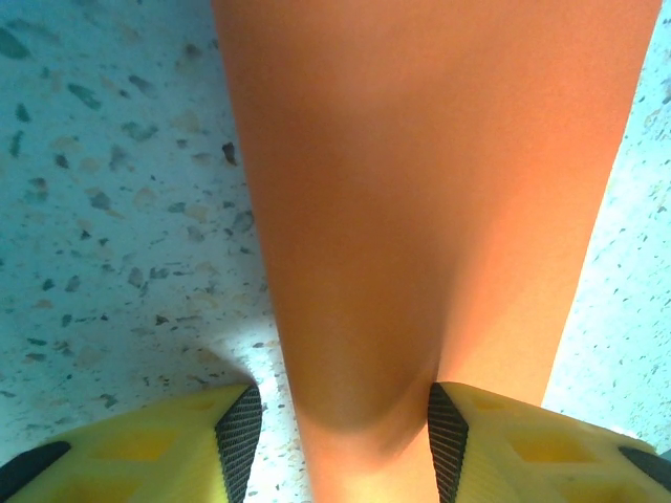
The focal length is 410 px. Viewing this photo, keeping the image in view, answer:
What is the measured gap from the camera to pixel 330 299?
0.078 meters

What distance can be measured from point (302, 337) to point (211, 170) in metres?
0.037

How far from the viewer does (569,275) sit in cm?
11.4

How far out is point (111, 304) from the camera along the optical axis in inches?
2.68

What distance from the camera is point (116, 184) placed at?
6.0 centimetres

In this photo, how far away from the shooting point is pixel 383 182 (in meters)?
0.072

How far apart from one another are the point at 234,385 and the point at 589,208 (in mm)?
96

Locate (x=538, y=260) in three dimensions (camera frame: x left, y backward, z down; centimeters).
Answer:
(-5.1, -10.3, 0.2)

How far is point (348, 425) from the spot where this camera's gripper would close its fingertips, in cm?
0.9

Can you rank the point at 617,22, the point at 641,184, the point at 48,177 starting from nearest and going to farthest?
the point at 48,177 → the point at 617,22 → the point at 641,184

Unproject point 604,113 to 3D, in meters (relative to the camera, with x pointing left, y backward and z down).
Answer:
(-0.059, -0.088, -0.030)

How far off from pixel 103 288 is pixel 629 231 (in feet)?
0.440

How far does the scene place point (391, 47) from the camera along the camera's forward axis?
62mm

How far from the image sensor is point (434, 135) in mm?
72

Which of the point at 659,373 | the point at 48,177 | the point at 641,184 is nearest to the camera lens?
the point at 48,177

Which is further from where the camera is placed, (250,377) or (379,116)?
(250,377)

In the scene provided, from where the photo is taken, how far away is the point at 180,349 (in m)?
0.078

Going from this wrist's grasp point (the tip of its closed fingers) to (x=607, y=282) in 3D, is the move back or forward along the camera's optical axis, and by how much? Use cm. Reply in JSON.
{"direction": "forward", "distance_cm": 3.3}

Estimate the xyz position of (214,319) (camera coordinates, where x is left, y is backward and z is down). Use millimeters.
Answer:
(23, -77, 13)

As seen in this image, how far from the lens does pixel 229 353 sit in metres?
0.083

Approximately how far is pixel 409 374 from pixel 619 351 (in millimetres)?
108

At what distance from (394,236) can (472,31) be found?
37mm

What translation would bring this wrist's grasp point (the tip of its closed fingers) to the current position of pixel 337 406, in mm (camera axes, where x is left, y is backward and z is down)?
(1, 0, 1)

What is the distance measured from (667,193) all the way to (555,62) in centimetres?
6.9

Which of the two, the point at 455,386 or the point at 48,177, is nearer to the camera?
the point at 48,177

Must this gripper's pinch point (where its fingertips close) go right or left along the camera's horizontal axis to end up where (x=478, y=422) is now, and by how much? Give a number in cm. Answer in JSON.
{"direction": "right", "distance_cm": 2.3}

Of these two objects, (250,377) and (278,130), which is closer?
(278,130)
